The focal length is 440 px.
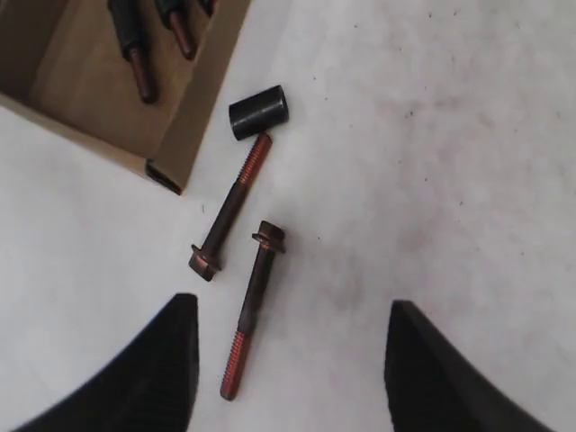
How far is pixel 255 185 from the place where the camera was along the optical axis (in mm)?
236

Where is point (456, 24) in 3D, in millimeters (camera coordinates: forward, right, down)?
(233, 88, -90)

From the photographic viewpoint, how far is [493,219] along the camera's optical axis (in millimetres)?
206

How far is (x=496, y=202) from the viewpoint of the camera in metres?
0.207

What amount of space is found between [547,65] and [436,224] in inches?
3.74

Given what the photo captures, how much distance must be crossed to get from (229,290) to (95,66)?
160 mm

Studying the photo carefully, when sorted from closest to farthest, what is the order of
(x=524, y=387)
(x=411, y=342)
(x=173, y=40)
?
(x=411, y=342)
(x=524, y=387)
(x=173, y=40)

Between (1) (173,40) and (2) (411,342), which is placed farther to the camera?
(1) (173,40)

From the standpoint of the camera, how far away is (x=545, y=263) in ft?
0.643

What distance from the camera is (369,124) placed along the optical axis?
0.230 m

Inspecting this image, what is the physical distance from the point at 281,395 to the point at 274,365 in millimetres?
13

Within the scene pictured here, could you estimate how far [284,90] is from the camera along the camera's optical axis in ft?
0.801

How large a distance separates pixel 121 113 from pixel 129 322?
117 millimetres

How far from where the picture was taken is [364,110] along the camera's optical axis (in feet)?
0.761

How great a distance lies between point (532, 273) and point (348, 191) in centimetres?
8.9

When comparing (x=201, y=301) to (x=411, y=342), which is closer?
(x=411, y=342)

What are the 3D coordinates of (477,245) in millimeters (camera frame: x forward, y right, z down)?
(204, 86, 22)

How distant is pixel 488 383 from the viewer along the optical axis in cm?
8.4

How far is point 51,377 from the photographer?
0.243 metres

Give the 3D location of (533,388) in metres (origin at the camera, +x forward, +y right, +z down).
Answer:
(0.185, 0.101, 0.079)

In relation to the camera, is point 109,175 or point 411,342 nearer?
point 411,342

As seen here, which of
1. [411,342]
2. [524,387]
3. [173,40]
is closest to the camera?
[411,342]

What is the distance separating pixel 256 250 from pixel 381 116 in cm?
9.4
